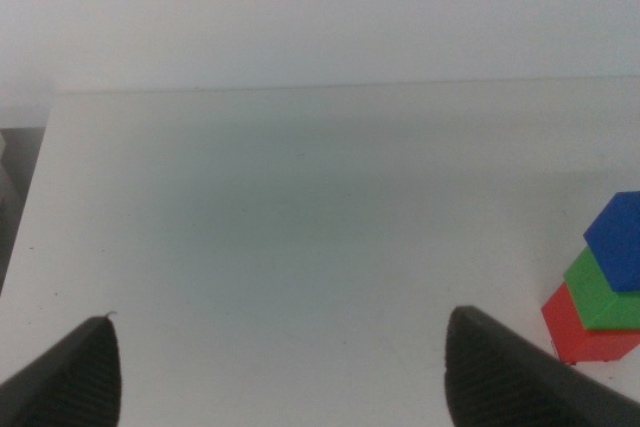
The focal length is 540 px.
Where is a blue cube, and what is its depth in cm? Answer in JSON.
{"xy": [613, 235], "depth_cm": 37.2}
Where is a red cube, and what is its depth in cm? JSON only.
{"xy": [581, 344], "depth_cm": 42.3}
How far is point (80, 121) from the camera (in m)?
0.632
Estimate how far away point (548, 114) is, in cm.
63.1
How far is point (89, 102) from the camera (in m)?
0.653
